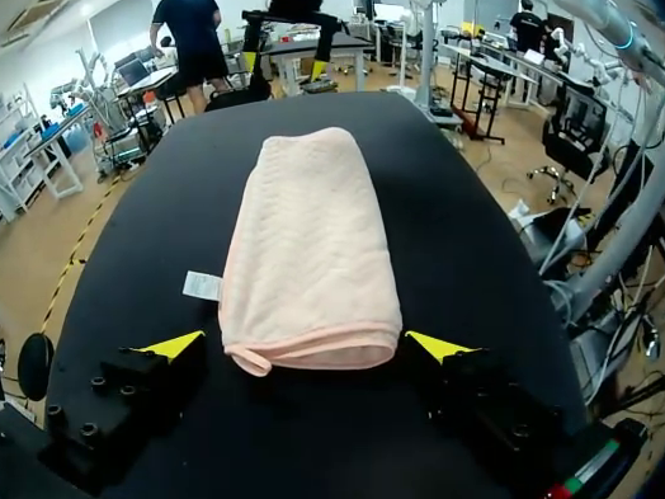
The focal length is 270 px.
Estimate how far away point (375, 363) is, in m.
0.205
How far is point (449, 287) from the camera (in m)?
0.256
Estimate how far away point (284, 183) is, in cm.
34.0
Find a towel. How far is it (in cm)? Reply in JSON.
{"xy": [309, 300], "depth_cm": 22.1}
